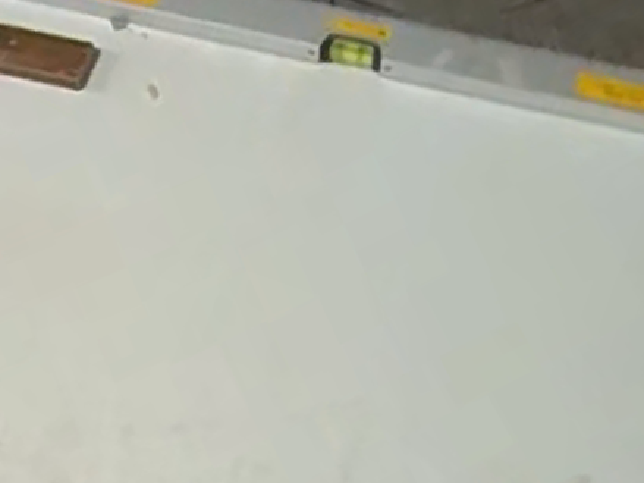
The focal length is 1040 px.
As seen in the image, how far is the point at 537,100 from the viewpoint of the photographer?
2.824 ft

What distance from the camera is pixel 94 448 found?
72.0cm

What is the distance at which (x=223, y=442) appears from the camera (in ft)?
2.398

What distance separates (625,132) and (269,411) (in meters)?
0.365

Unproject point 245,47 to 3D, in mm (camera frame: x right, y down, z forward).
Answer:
(-66, -167, 889)

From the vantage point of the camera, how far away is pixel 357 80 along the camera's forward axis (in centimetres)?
87.7

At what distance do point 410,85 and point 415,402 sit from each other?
0.273 metres

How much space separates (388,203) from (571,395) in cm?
20.2

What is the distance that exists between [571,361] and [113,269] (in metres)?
0.351

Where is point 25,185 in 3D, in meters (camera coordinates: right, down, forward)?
(-0.240, -0.045, 0.829)

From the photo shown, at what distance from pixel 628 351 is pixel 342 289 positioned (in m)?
0.214

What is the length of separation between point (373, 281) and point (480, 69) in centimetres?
20.8

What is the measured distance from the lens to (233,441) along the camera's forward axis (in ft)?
2.401

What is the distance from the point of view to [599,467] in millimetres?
736

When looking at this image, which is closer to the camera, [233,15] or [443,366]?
[443,366]

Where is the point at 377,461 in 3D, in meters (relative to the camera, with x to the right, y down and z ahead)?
(0.038, 0.153, 0.730)

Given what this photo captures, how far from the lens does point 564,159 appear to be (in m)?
0.838

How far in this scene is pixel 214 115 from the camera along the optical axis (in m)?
0.864

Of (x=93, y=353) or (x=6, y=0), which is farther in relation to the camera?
(x=6, y=0)

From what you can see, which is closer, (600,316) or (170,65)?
(600,316)

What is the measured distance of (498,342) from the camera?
78.1cm
